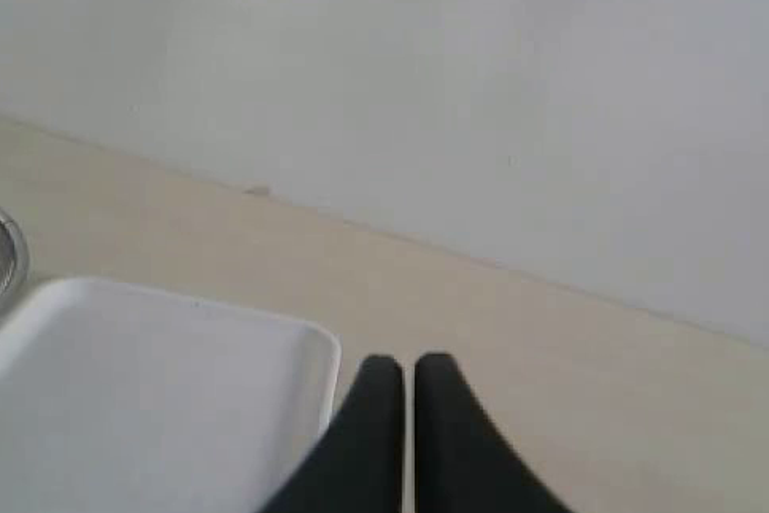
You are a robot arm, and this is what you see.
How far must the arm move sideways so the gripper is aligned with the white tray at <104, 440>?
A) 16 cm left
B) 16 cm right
A) 16 cm left

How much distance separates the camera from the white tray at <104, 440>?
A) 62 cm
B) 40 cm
B) 40 cm

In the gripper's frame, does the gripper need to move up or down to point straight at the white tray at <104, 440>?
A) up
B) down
B) down

